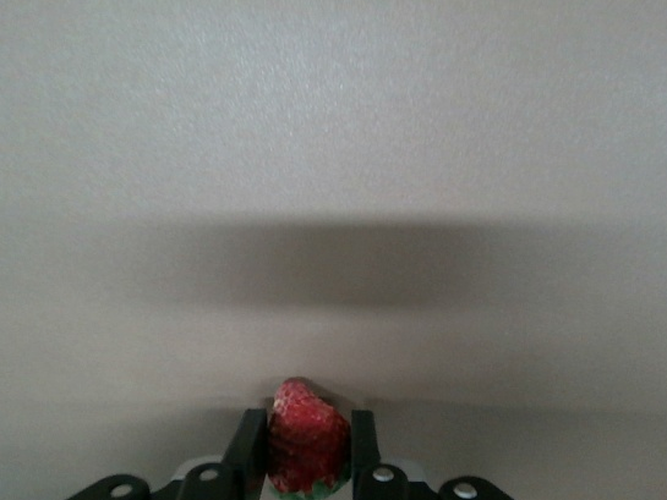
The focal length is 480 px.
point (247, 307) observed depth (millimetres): 160
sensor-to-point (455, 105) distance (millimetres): 150
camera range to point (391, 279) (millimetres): 159
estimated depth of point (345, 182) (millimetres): 154
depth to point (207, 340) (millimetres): 161
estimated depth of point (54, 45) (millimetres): 147
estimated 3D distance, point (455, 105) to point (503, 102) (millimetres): 15
